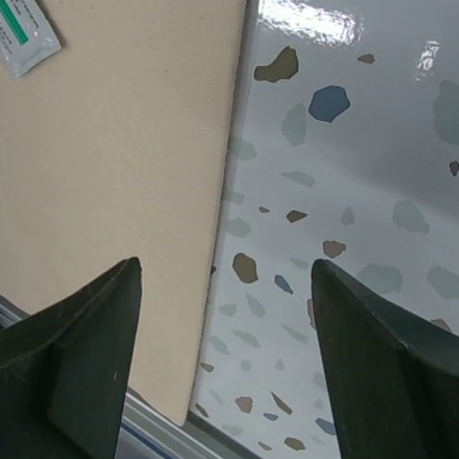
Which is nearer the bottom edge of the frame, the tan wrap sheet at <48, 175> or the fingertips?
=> the fingertips
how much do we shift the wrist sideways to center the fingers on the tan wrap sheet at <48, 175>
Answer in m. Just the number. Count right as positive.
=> -0.104
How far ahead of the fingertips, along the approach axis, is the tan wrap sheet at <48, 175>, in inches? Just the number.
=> 4.3
